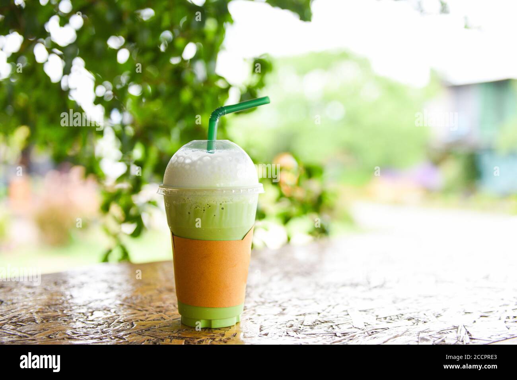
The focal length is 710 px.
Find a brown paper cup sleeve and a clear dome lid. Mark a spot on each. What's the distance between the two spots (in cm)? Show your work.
Brown paper cup sleeve: pixel (211, 270), depth ≈ 65.7 cm
Clear dome lid: pixel (211, 168), depth ≈ 64.1 cm
Difference across the image ≈ 9.4 cm
Depth difference = 65.7 - 64.1 = 1.6 cm
Distance = sqrt(difference across the image^2 + depth difference^2) = sqrt(9.4^2 + 1.6^2) = 9.5 cm
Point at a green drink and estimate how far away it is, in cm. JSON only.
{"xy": [211, 228], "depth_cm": 64.6}
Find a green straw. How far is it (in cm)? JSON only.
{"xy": [228, 111], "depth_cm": 67.2}
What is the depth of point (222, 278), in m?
0.659
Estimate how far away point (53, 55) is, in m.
0.996
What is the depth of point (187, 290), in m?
0.665
